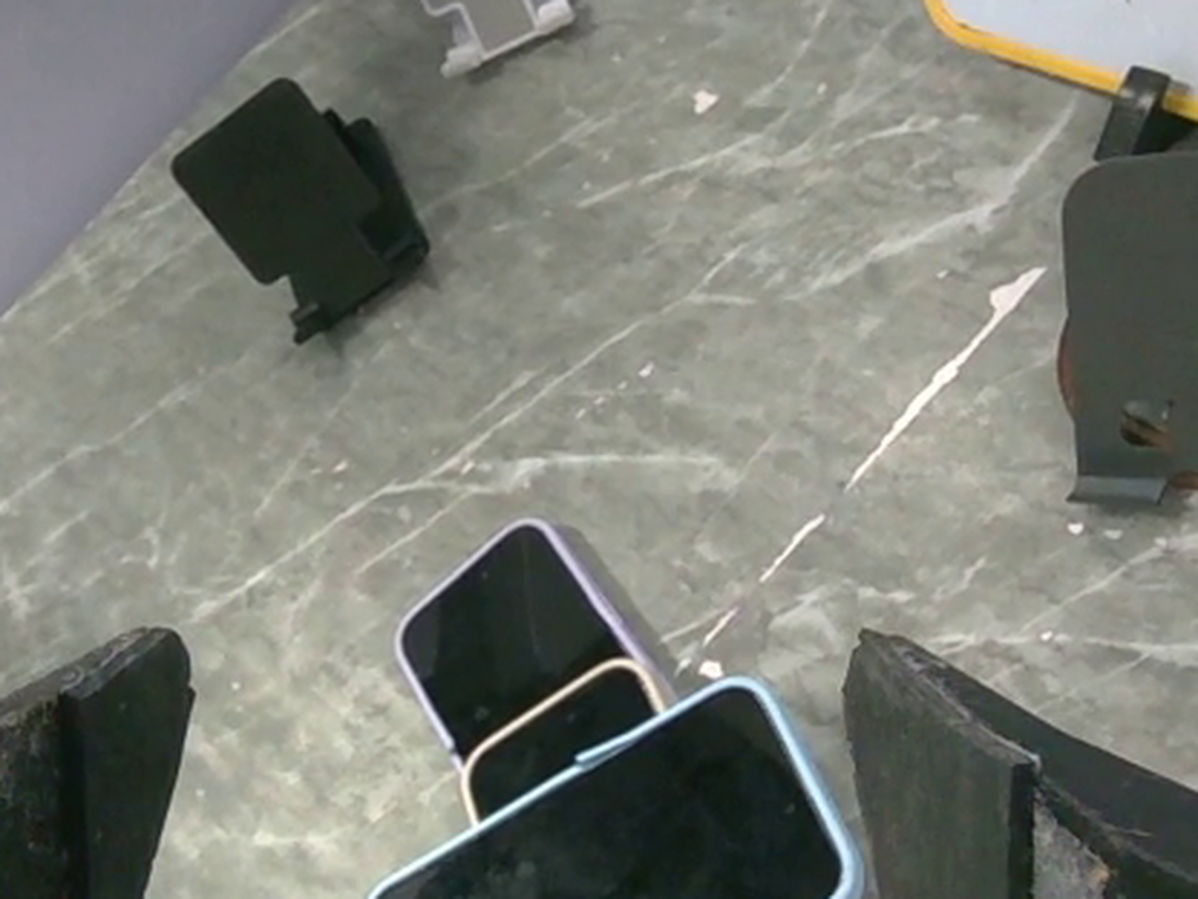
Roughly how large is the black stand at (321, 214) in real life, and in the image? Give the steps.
Physical size ≈ 9.7 cm
Edge pixels: (241, 108), (380, 292)
Size in pixels = √((380 − 241)² + (292 − 108)²) = 231 px
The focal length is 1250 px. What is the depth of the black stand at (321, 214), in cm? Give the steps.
Distance = focal length × physical size ÷ size in pixels = 1250 × 9.7 ÷ 231 = 52.5 cm
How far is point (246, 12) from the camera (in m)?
0.751
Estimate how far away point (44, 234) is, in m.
0.753
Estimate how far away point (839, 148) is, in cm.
49.1
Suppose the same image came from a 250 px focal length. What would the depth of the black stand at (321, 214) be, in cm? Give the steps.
Distance = focal length × physical size ÷ size in pixels = 250 × 9.7 ÷ 231 = 10.5 cm
